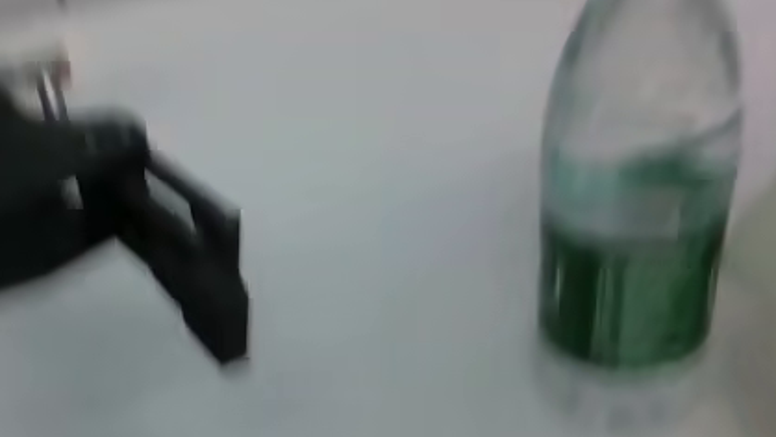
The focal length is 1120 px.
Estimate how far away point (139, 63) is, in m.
0.642
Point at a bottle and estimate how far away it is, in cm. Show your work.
Position in the image: (634, 189)
Edge pixels: (544, 133), (740, 147)
Size in pixels = sqrt((740 - 544)**2 + (147 - 133)**2) = 196 px
True size ~ 5.6 cm
Distance = focal length * true size / size in pixels = 1120 * 5.6 / 196 = 32.0 cm
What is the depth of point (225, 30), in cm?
65.5
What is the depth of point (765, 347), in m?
0.418
